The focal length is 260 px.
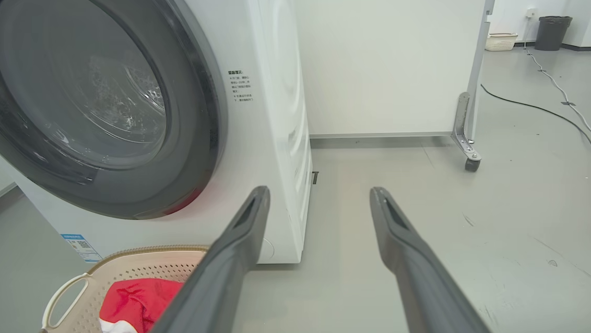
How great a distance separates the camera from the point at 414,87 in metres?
0.880

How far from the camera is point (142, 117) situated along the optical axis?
0.469 m

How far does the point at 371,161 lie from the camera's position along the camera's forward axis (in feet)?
3.189

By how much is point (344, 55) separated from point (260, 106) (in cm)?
59.1

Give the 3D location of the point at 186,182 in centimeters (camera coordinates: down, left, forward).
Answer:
(2.7, 17.9, 43.1)

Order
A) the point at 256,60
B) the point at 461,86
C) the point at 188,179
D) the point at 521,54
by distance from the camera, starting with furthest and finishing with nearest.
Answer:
the point at 521,54, the point at 461,86, the point at 188,179, the point at 256,60

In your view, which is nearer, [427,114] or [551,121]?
[427,114]

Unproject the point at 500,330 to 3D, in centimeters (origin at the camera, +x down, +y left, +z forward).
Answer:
(30.4, -38.1, 43.7)

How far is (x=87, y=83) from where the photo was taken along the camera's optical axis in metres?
0.451

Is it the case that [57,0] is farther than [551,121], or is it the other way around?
[551,121]

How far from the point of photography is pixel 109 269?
523 mm

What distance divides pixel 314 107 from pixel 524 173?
0.754 meters

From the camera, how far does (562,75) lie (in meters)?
1.565

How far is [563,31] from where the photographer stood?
6.714ft

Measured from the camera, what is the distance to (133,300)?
1.434 ft

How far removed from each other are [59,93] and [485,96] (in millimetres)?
1794

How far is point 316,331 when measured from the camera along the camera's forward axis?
0.486 meters

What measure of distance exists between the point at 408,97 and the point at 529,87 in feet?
3.894

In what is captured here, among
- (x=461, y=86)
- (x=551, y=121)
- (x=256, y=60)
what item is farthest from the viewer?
(x=551, y=121)

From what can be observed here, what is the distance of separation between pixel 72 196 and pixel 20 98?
0.188 metres

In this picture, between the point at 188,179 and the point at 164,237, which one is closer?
the point at 188,179

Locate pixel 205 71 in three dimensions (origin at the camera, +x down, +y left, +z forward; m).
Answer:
(-0.123, 0.116, 0.339)

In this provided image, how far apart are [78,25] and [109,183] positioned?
25.8 cm
